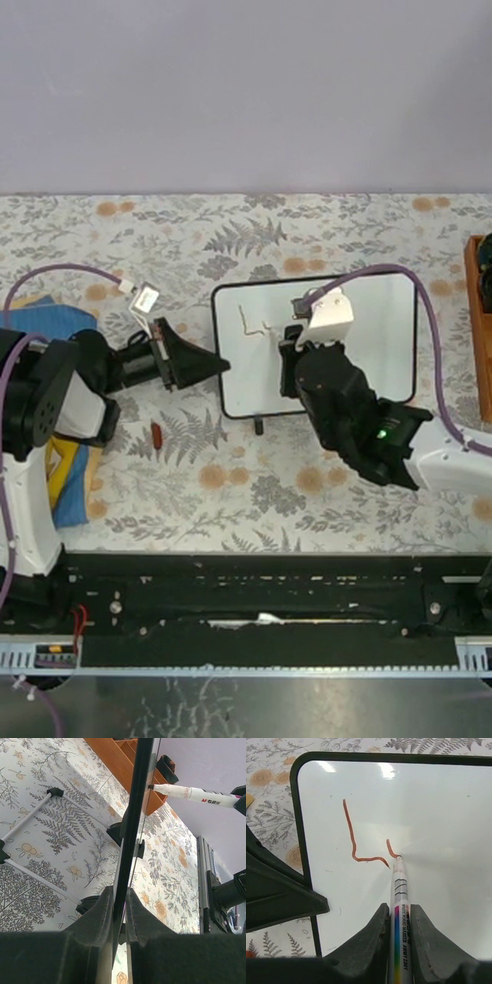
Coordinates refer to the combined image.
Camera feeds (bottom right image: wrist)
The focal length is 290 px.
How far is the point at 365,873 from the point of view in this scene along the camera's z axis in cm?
22.5

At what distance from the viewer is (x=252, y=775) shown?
1.683 ft

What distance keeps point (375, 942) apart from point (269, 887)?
0.171 metres

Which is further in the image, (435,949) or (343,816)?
(343,816)

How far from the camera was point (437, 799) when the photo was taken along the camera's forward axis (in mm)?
187

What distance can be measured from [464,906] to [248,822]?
369mm

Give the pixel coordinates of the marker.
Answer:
(399, 883)

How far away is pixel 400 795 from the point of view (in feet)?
0.634

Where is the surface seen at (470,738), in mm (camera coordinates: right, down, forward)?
(163, -196, 450)

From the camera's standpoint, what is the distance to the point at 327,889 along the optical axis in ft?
0.792

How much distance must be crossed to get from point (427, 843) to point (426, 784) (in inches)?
1.62

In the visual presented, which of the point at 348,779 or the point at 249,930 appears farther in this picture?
the point at 249,930

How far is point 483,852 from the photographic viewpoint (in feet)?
0.633

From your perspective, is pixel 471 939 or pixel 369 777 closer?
pixel 369 777

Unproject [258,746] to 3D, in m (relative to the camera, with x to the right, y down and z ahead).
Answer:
(-0.197, -0.205, 0.549)

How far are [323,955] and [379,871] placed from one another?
0.113 m

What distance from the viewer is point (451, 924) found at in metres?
0.223

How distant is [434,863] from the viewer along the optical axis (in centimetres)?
20.5
